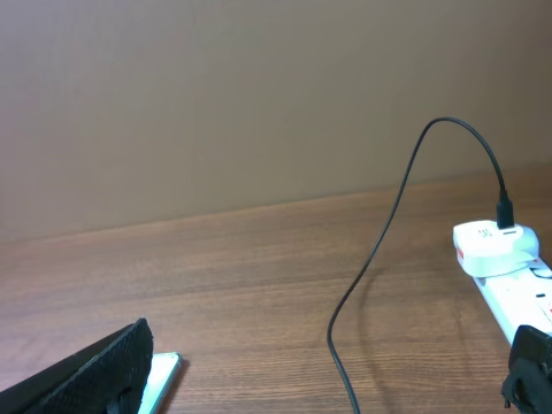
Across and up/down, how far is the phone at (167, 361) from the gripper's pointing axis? It's 15.4cm to the left and 20.5cm down in the gripper's frame.
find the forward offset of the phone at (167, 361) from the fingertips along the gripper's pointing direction 18.2cm along the approach axis.
